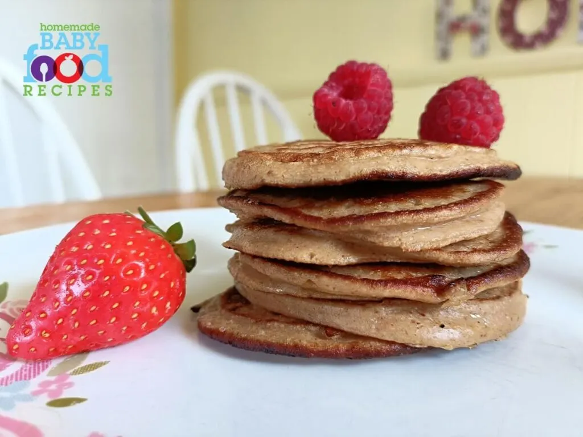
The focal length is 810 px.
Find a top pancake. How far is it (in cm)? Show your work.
Position in the image: (360, 164)
Edges: (222, 169), (512, 162)
Apparent size = √((512 - 222)² + (169 - 162)²) = 290 px
Actual size ≈ 6.5 cm
Distance = focal length · actual size / apparent size = 810 · 6.5 / 290 = 18.2 cm
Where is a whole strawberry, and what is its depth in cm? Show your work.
Position in the image: (104, 287)
Edges: (8, 349), (181, 236)
Apparent size = √((181 - 8)² + (349 - 236)²) = 207 px
Actual size ≈ 4.9 cm
Distance = focal length · actual size / apparent size = 810 · 4.9 / 207 = 19.2 cm
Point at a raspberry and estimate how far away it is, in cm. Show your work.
Position in the image: (463, 114)
Edges: (419, 121), (501, 108)
Apparent size = √((501 - 419)² + (121 - 108)²) = 83 px
Actual size ≈ 2.2 cm
Distance = focal length · actual size / apparent size = 810 · 2.2 / 83 = 21.5 cm
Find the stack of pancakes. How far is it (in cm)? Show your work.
Position in the image: (369, 248)
Edges: (229, 260), (520, 242)
Apparent size = √((520 - 229)² + (260 - 242)²) = 292 px
Actual size ≈ 6.7 cm
Distance = focal length · actual size / apparent size = 810 · 6.7 / 292 = 18.6 cm
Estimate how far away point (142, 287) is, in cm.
19.2
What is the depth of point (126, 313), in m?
0.189
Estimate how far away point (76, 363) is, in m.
0.183
